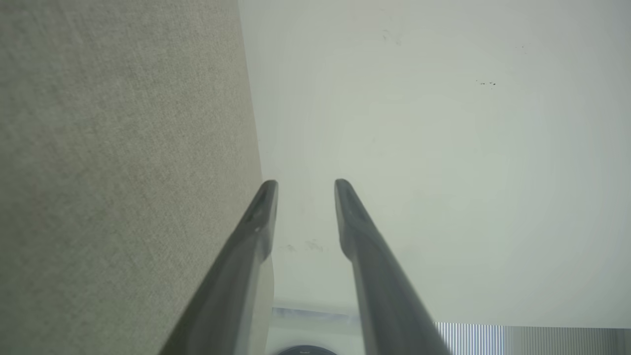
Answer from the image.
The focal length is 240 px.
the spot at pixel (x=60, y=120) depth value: 10.8 cm
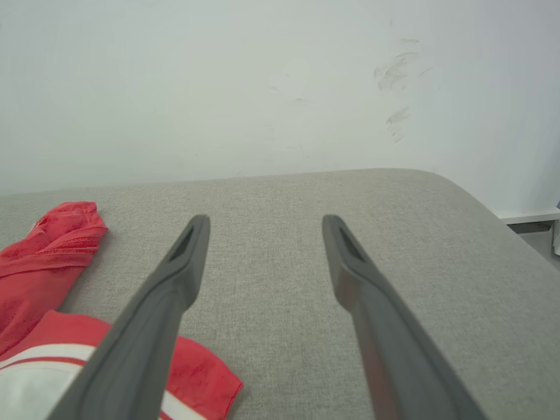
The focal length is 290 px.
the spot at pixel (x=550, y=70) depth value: 58.0 cm
